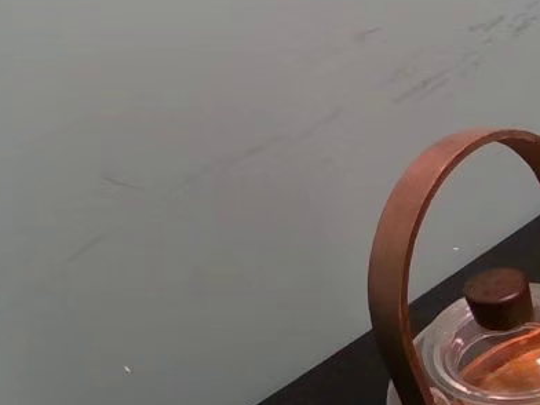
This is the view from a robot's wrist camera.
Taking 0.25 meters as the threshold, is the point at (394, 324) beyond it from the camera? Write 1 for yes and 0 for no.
0
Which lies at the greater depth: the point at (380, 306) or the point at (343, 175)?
The point at (343, 175).
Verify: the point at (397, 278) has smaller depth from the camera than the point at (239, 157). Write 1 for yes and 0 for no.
1
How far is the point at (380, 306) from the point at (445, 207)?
0.275 meters.
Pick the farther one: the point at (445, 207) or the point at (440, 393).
The point at (445, 207).
